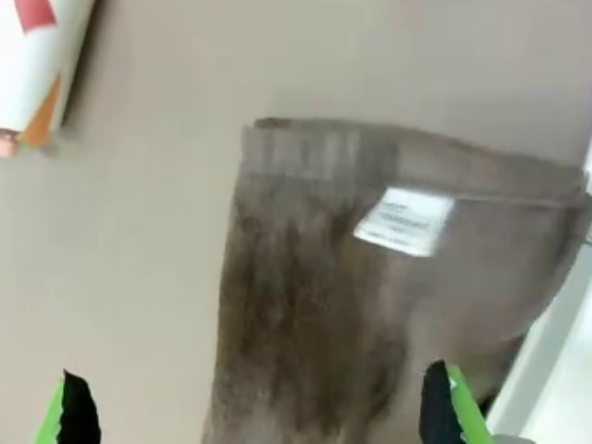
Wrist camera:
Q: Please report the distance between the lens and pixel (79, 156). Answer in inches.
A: 13.3in
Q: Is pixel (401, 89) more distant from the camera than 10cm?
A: Yes
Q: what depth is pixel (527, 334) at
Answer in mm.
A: 200mm
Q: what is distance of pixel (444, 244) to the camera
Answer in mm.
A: 213mm
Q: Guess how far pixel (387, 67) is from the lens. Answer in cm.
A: 24.9cm
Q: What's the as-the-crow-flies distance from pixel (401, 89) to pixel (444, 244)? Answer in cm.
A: 7.2cm
